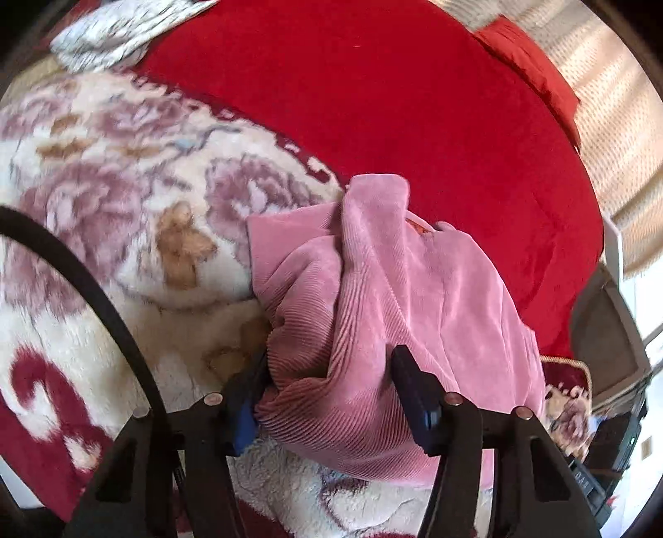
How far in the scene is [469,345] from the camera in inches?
7.17

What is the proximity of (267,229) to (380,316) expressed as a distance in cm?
10.9

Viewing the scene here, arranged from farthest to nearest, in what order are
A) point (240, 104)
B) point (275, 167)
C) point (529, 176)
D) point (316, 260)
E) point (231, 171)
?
point (529, 176) > point (240, 104) > point (275, 167) > point (231, 171) > point (316, 260)

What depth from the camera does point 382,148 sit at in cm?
36.7

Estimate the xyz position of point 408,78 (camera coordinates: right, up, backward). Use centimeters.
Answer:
(14.3, 37.7, -33.4)

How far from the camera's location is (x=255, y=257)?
17.0cm

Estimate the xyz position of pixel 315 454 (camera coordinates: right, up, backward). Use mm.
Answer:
(-6, -71, -88)

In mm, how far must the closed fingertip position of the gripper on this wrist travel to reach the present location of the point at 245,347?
50

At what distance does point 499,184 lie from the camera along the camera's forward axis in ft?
1.280

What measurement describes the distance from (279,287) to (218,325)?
0.143ft

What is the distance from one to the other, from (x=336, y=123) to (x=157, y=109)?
0.273 m

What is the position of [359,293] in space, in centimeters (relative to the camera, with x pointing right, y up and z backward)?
(1.4, -0.4, -12.4)

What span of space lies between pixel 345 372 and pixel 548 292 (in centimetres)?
63.2

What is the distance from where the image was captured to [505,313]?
0.741 ft

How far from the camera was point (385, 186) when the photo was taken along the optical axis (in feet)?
0.714

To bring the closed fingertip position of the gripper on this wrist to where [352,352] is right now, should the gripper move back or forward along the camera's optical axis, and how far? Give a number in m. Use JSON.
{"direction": "back", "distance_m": 0.031}

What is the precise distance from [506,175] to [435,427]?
0.524 meters

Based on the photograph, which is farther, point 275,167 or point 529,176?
point 529,176

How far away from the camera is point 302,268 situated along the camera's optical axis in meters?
0.147

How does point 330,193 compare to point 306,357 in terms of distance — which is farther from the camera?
point 330,193

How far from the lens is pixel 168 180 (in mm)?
148

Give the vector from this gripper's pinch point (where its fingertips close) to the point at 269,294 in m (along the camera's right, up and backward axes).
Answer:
(-0.038, 0.029, -0.024)

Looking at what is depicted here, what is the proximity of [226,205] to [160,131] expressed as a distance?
13.9cm

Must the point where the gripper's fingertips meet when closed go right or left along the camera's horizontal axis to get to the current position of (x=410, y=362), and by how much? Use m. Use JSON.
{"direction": "right", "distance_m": 0.034}

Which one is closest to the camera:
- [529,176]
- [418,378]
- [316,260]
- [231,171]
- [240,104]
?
[418,378]

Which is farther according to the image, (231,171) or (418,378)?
(231,171)

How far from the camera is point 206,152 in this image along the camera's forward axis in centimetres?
18.6
